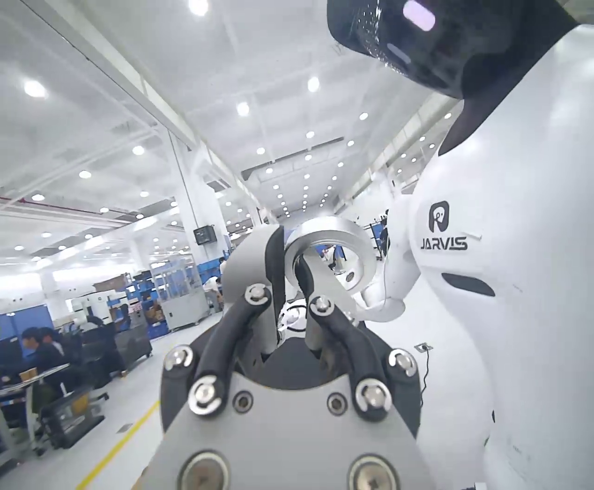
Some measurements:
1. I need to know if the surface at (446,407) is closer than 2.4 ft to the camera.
No.
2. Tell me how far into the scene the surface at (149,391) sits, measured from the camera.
About 9.0 ft.
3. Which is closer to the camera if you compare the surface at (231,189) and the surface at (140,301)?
The surface at (140,301).
